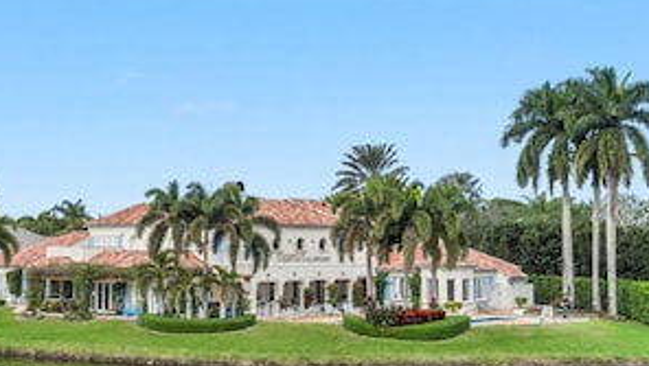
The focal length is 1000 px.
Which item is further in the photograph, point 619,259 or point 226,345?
point 619,259

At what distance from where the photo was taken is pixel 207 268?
61.8 meters

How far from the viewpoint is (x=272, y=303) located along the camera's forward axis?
68766 millimetres

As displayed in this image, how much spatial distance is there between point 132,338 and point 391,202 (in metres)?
17.3

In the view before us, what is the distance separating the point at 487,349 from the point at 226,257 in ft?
65.9

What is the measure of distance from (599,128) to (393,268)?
18203 millimetres

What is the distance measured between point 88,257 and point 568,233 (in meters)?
34.2

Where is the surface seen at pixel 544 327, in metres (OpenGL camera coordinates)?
(13.25, -8.75, -60.89)

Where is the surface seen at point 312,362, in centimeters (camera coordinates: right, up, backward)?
(-67, -977, -5402)

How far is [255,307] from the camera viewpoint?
67818 millimetres

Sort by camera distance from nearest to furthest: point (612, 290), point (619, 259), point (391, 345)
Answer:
point (391, 345), point (612, 290), point (619, 259)

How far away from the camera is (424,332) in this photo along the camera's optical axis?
56.9 metres

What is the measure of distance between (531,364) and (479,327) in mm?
6867

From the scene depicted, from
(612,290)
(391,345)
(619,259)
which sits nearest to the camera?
(391,345)

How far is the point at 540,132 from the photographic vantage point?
227 ft

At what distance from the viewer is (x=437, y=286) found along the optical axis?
233ft

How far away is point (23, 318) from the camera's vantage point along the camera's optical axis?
6683 centimetres

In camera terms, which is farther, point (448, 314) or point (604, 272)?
point (604, 272)

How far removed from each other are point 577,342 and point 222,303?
20981mm

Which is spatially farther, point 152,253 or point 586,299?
point 586,299

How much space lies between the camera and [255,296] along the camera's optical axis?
226 ft

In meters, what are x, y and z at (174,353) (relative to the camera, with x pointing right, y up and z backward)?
(-8.44, -9.61, -55.49)

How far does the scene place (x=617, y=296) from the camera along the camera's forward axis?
7033 cm
